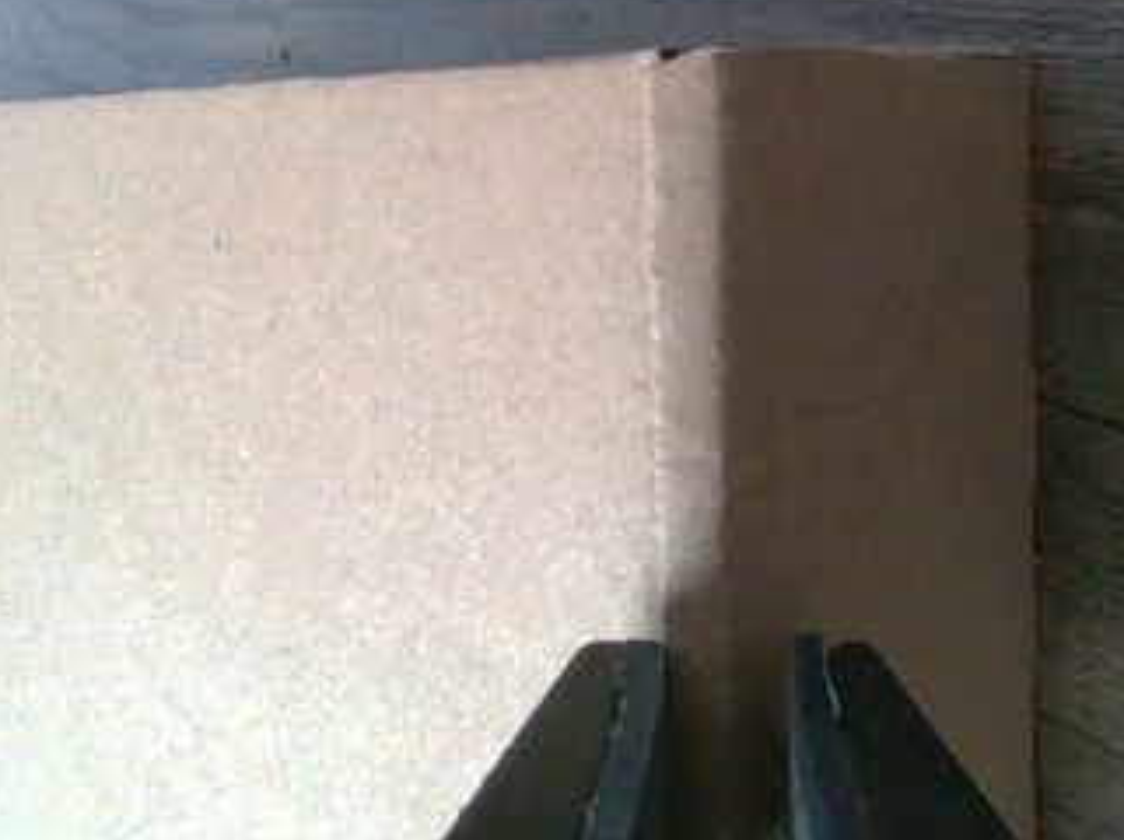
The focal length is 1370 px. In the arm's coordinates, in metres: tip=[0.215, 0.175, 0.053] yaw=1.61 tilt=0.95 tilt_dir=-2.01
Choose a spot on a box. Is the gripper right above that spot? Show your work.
Box: pixel (225, 439)
Where the gripper would land: (726, 720)
Error right in the picture ≈ -0.051 m
Error up in the picture ≈ 0.014 m
Picture right, in the arm's axes = (cos(yaw), sin(yaw)) = (cos(1.61), sin(1.61)) = (-0.039, 0.999)
Picture up, in the arm's axes = (-sin(yaw), cos(yaw)) = (-0.999, -0.039)
Move = error right × picture right + error up × picture up = -0.051 × (-0.039, 0.999) + 0.014 × (-0.999, -0.039) = (-0.012, -0.051) m
New position = tip + move = (0.215, 0.175) + (-0.012, -0.051) = (0.203, 0.124) m
Length of the move = √((-0.012)² + (-0.051)²) = 0.052 m
Lined up (within 0.02 m)? 0.052 ≥ 0.02, so no
